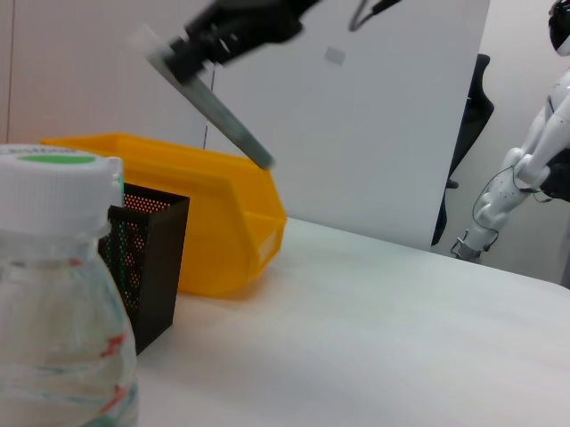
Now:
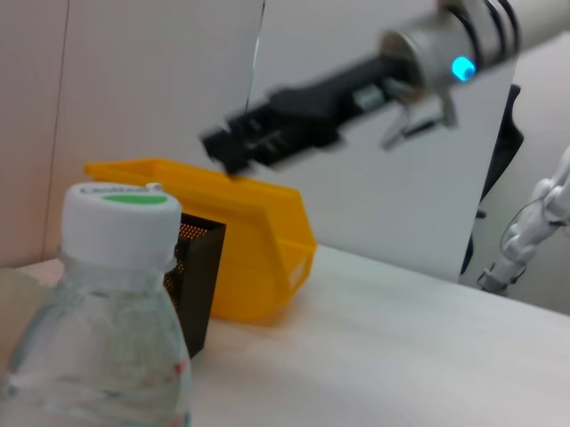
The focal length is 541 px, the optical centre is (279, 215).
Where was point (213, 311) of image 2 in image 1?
[181, 287]
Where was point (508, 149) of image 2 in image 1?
[479, 120]
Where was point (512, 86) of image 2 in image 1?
[480, 56]
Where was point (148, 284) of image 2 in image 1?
[79, 251]
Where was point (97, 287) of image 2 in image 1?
[20, 256]
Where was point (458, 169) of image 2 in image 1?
[427, 137]
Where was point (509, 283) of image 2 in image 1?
[482, 250]
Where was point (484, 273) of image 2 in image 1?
[457, 242]
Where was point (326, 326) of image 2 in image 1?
[297, 297]
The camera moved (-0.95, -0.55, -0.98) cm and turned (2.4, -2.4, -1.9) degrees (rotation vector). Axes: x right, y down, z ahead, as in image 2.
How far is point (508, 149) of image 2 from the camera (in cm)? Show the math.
Match in image 1: (479, 120)
Lens distortion: small
Corrected for the turn = (479, 120) rotated by (-2.4, 2.4, 1.9) degrees = (507, 149)
Parallax in x = 507 − 508 = -1 px, too small to triangulate
Depth ≈ 207.9 cm
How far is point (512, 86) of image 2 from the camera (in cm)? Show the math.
Match in image 1: (480, 56)
Lens distortion: small
Corrected for the turn = (480, 56) rotated by (-2.4, 2.4, 1.9) degrees = (509, 85)
Parallax in x = 509 − 512 = -3 px, too small to triangulate
Depth ≈ 221.8 cm
